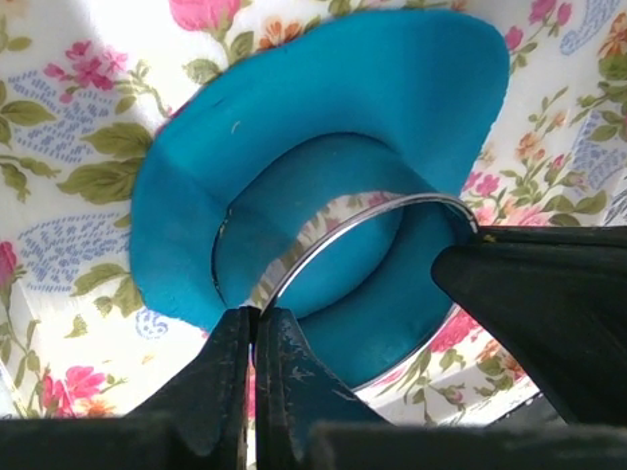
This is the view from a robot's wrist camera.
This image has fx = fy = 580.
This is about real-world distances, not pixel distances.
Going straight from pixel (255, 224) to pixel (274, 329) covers 0.036 meters.
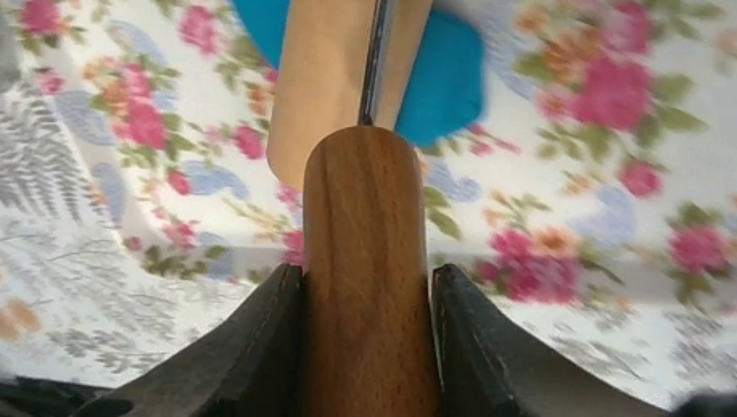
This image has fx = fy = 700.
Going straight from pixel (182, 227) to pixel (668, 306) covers 0.225 meters.
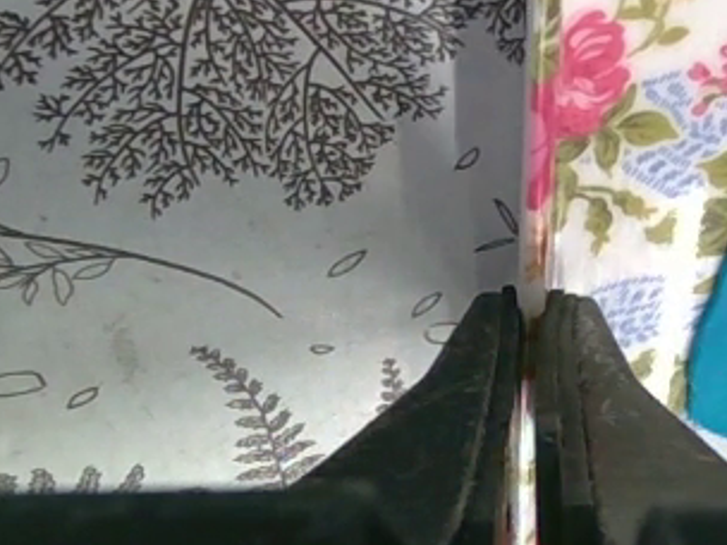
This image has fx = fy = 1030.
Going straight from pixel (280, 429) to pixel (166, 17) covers 0.067 meters.
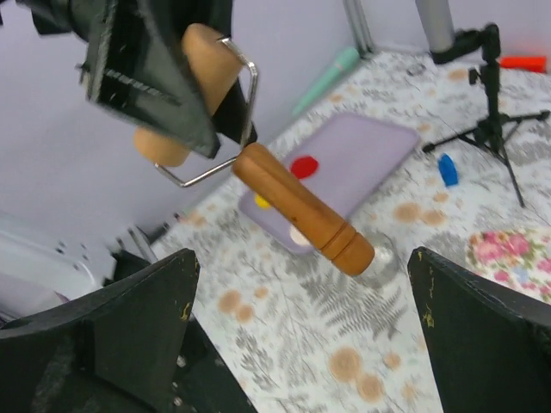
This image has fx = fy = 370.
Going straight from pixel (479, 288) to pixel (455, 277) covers 0.010 meters.
